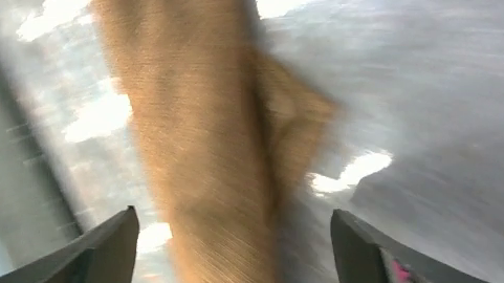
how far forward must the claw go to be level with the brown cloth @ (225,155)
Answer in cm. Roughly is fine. 2
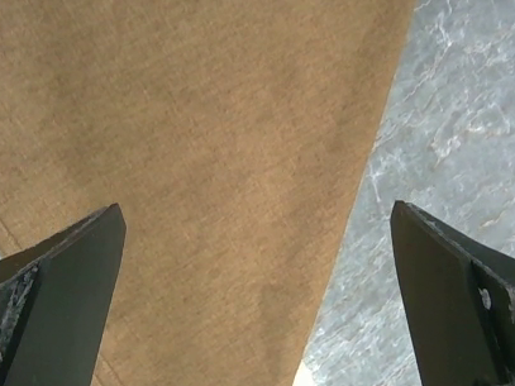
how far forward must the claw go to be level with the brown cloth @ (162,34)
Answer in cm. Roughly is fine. 17
